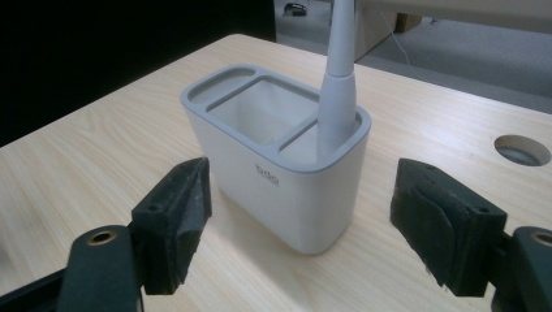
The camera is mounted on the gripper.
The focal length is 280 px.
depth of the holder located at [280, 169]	16.5 centimeters
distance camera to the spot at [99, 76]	85.6 centimeters
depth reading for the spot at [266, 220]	24.8 centimeters
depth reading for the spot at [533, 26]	118.9 centimeters
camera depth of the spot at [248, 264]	24.1 centimeters
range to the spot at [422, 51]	182.6 centimeters
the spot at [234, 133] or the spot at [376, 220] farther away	the spot at [376, 220]
